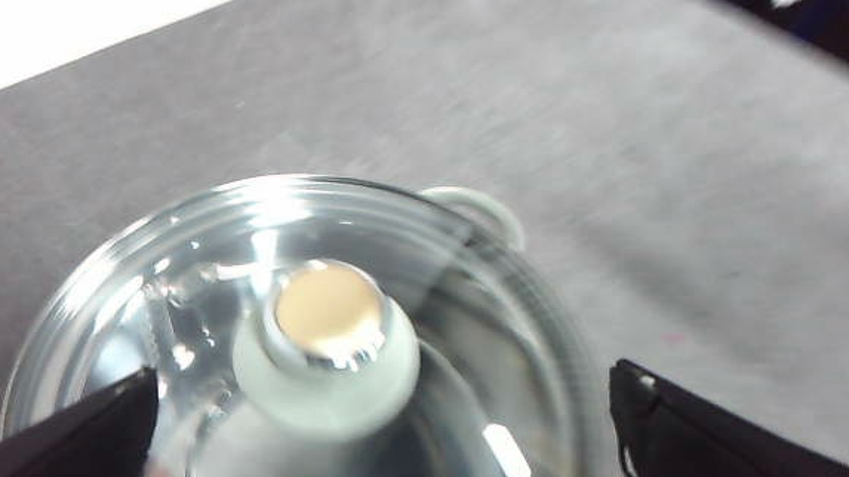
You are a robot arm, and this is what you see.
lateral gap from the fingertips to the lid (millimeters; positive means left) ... -20
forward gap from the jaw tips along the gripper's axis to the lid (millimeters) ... 182
